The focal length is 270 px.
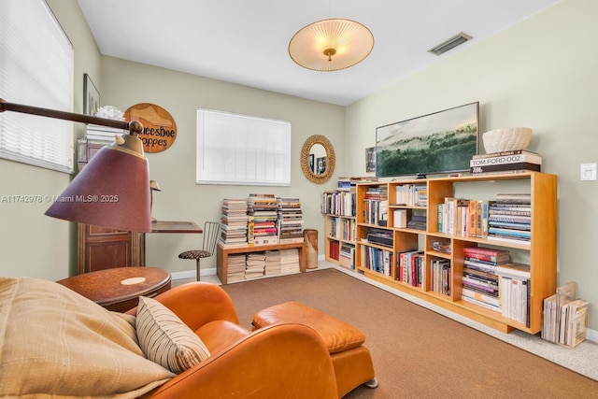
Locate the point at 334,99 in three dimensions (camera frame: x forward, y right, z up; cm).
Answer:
(426, 57, 159)

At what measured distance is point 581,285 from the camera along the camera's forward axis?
6.71 ft

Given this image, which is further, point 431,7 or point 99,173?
point 431,7

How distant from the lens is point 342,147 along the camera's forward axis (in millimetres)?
4574

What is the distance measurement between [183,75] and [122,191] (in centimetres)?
340

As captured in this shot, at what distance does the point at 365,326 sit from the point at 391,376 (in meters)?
0.60

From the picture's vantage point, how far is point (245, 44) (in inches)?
109

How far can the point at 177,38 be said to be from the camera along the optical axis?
2.68m

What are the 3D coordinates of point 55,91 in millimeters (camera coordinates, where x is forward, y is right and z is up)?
(1790, -1627, 724)

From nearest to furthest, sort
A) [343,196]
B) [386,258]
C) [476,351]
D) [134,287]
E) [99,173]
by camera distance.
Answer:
[99,173] → [134,287] → [476,351] → [386,258] → [343,196]

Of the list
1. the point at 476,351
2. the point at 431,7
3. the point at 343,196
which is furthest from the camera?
the point at 343,196

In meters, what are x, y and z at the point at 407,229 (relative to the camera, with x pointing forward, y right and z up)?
(3.01, 1.22, -0.34)

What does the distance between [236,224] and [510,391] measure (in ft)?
9.28

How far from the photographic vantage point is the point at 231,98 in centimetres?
367

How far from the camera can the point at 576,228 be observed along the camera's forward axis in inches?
81.5

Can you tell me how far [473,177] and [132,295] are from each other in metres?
2.65

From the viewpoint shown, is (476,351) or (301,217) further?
(301,217)

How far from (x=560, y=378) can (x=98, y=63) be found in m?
4.67

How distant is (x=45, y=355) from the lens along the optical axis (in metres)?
0.55

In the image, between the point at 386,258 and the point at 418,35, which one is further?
the point at 386,258

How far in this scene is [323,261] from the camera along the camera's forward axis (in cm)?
436

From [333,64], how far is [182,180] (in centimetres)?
233

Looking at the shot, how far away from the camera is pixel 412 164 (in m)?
3.27
